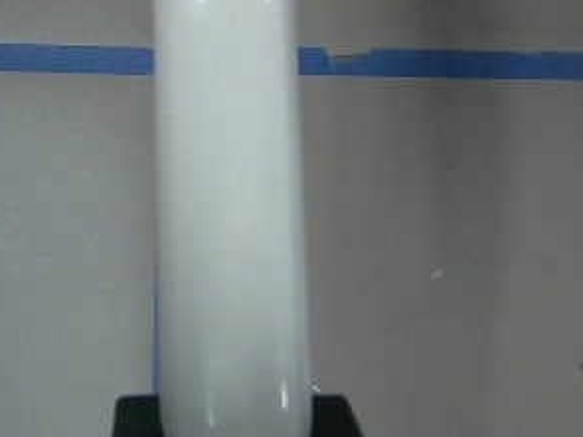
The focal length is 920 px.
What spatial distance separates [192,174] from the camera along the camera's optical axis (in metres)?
0.144

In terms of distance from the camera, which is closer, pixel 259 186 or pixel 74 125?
pixel 259 186

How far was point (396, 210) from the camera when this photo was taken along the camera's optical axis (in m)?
0.341

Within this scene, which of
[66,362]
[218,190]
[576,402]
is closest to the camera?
[218,190]

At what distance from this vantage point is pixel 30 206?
0.326 metres

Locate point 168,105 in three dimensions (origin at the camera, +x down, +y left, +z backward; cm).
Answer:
(-1.8, 2.0, -14.7)

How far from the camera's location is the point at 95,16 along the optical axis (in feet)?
1.036

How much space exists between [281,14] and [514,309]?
231mm

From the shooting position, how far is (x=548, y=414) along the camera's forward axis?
362 millimetres

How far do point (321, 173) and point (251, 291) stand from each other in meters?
0.194

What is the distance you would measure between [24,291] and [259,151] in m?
0.213

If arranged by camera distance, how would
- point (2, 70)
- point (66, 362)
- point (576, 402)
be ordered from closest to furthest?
point (2, 70) < point (66, 362) < point (576, 402)

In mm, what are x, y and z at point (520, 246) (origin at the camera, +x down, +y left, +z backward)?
(9, -82, -349)

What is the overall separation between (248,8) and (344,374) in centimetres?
22.8

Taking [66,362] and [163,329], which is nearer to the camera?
[163,329]

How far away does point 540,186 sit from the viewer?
1.132ft

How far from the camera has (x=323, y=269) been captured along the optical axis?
342mm

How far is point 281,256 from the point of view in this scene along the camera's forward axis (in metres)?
0.146

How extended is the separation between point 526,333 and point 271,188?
0.760ft

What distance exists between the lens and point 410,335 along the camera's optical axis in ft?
1.151

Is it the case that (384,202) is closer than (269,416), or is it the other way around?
(269,416)

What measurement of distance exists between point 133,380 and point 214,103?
219 millimetres

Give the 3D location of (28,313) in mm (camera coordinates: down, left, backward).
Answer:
(35, 97, -334)
